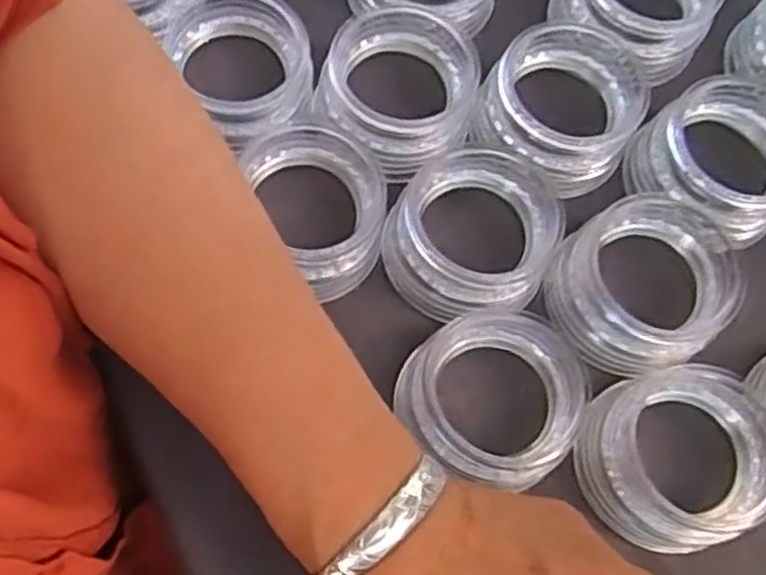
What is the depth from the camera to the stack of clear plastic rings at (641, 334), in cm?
30.5
